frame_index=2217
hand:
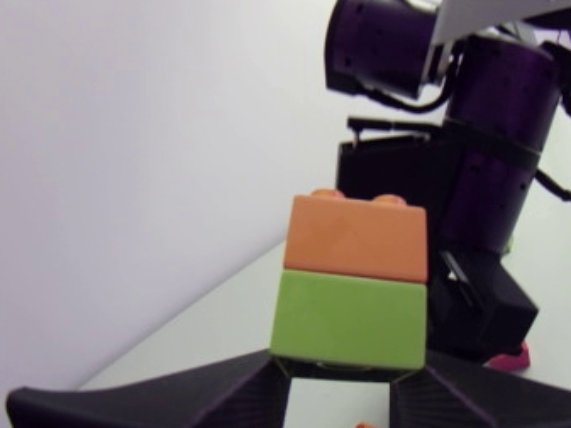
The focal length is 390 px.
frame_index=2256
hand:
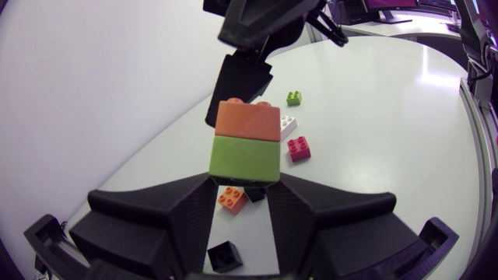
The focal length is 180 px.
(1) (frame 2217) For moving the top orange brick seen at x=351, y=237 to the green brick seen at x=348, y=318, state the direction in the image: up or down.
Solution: Down.
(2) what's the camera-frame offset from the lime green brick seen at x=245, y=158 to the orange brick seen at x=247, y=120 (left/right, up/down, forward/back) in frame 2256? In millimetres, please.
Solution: 1 mm to the right / 18 mm up / 7 mm forward.
